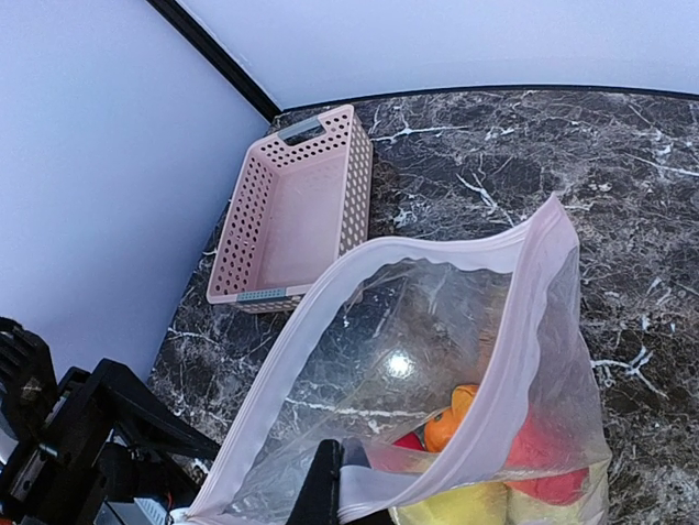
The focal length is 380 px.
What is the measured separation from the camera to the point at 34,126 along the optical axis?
435mm

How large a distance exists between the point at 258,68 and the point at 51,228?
0.513 metres

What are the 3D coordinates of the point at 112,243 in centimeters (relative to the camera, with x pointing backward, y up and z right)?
(-58.2, 3.4, -42.3)

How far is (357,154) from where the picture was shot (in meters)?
0.510

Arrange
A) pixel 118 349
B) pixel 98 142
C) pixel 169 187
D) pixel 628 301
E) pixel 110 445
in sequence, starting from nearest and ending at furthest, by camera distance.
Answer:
pixel 628 301 → pixel 110 445 → pixel 98 142 → pixel 118 349 → pixel 169 187

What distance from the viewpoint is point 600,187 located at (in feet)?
1.205

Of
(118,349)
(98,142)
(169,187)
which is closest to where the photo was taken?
(98,142)

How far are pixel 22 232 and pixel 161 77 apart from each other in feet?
1.268

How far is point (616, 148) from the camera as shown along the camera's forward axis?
1.227 feet

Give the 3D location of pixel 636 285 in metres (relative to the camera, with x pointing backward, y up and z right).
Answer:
(-0.307, -0.023, 0.293)

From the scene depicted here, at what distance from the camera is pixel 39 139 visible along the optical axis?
44.6 cm

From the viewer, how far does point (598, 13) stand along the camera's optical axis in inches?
13.22

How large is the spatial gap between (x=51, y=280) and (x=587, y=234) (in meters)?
0.775

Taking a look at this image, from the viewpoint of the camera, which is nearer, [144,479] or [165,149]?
[144,479]

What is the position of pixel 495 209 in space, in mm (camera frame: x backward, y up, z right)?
(-429, 63, 176)

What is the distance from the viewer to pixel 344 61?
61.2 cm

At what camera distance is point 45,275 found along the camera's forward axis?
0.484 m

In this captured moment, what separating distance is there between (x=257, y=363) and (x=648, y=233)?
51.9cm

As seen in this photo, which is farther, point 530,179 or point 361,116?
point 361,116

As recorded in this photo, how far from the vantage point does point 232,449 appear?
140 millimetres

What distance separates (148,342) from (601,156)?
31.95 inches

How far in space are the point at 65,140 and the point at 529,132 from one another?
72.0 cm

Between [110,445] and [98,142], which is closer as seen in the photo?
[110,445]
